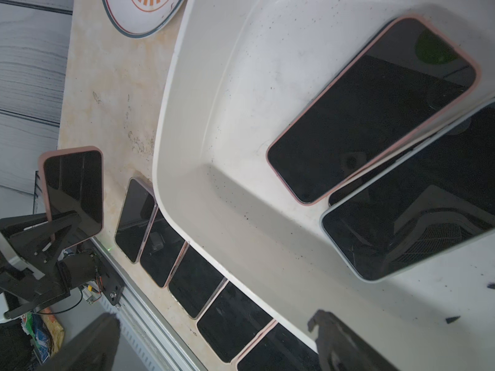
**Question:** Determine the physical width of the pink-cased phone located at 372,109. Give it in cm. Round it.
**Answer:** 8 centimeters

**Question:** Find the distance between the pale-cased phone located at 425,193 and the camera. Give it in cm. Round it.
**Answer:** 16 centimeters

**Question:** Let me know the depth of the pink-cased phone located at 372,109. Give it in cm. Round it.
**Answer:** 17 centimeters

